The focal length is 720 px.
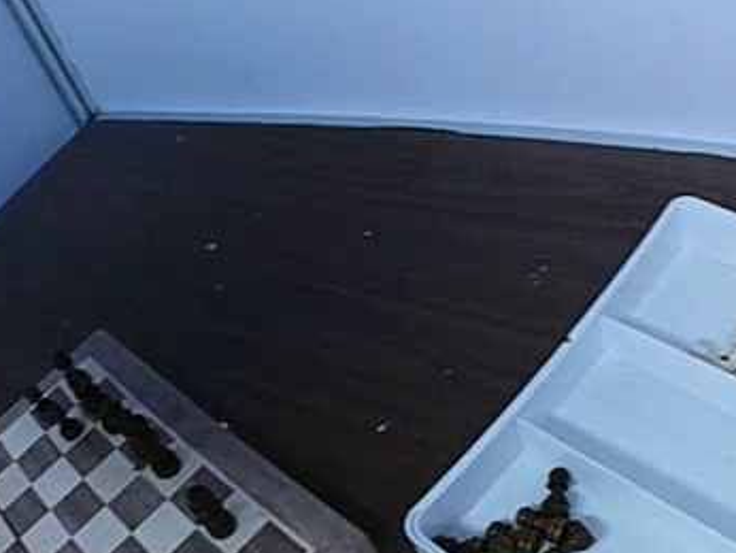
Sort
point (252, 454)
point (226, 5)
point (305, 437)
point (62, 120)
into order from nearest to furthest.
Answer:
point (252, 454) < point (305, 437) < point (226, 5) < point (62, 120)

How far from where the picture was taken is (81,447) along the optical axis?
0.441 metres

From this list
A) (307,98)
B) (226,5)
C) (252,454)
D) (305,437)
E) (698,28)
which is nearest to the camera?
(252,454)

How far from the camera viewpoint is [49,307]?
606mm

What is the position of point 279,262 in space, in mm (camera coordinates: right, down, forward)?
(-69, -11, 560)

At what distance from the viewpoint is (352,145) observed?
0.650m

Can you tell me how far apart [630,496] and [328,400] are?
198 mm

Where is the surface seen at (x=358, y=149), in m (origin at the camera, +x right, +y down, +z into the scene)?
(-0.008, -0.113, 0.643)

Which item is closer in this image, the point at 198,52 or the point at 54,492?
the point at 54,492

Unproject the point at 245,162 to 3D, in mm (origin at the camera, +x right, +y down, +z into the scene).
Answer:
(-117, -110, 684)

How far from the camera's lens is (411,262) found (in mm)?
518

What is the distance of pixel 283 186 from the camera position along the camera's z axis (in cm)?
63.5

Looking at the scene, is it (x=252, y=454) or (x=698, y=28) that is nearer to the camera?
(x=252, y=454)

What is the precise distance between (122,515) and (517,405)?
23.4 centimetres

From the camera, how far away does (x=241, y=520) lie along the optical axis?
0.372m

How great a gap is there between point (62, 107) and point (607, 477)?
0.848 m

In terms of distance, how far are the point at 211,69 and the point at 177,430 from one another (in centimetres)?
45.7

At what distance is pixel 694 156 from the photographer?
51.4 centimetres

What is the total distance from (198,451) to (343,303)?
152 mm

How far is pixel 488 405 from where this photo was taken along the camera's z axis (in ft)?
1.360

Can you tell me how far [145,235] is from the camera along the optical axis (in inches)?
25.33

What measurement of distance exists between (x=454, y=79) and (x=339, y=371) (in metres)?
0.295

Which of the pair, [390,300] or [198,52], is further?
[198,52]
